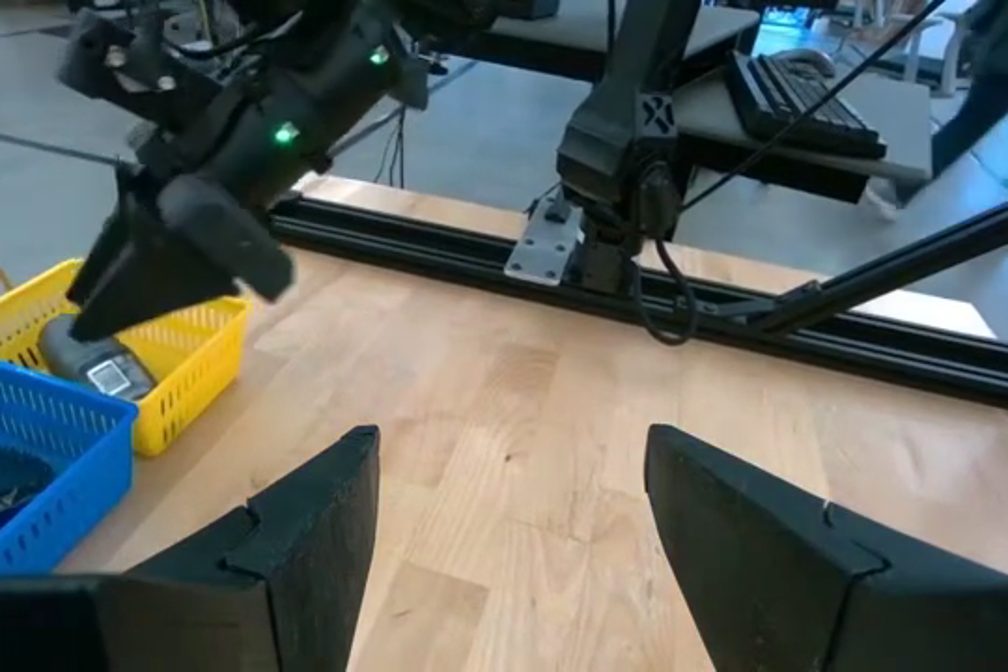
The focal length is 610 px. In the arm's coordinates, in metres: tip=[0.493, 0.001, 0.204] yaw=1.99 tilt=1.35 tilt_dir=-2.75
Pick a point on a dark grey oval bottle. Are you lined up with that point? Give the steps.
Dark grey oval bottle: at (88, 359)
Spot straight below the gripper: below the image
Error right in the image ≈ -0.221 m
Error up in the image ≈ 0.222 m
Image right, in the arm's axes = (cos(yaw), sin(yaw)) = (cos(1.99), sin(1.99)) = (-0.407, 0.913)
Image up, in the arm's axes = (-sin(yaw), cos(yaw)) = (-0.913, -0.407)
Move = error right * image right + error up * image up = -0.221 * (-0.407, 0.913) + 0.222 * (-0.913, -0.407) = (-0.113, -0.292) m
New position = tip + move = (0.493, 0.001) + (-0.113, -0.292) = (0.380, -0.291) m
Distance to move = sqrt((-0.113)^2 + (-0.292)^2) = 0.313 m
Lined up (within 0.02 m)? 0.313 >= 0.02, so no
